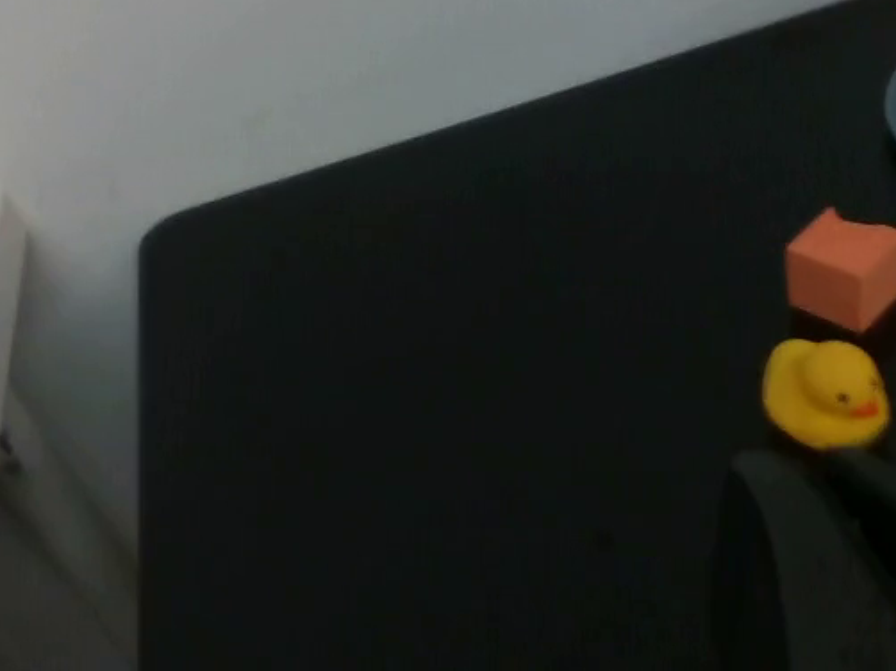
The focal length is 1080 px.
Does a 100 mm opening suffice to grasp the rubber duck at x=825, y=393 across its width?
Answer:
Yep
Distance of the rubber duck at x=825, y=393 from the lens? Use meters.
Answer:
0.473
